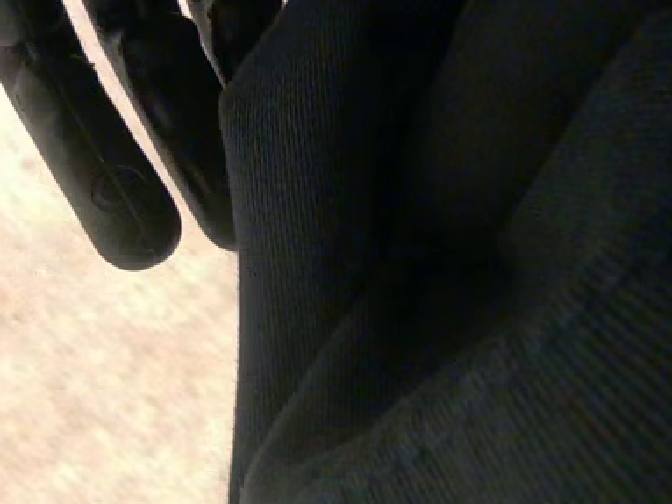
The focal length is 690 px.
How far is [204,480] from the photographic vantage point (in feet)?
2.44

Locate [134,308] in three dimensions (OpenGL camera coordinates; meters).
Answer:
(-0.214, -0.060, -0.726)

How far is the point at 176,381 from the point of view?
0.74 metres

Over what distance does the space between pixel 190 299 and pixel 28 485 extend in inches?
9.79

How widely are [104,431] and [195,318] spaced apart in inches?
5.90

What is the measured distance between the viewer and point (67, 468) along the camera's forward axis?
701 mm

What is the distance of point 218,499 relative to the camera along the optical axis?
0.75 meters

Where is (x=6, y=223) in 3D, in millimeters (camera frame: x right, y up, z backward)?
(-335, 28, -688)

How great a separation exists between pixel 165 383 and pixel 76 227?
19.0cm

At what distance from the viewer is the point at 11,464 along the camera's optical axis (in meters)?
0.68

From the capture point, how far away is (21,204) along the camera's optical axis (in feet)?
2.27

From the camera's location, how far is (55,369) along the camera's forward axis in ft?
2.29

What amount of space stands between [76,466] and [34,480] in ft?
0.14

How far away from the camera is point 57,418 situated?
69.9 centimetres

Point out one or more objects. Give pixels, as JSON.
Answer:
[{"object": "shorts", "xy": [544, 355]}]
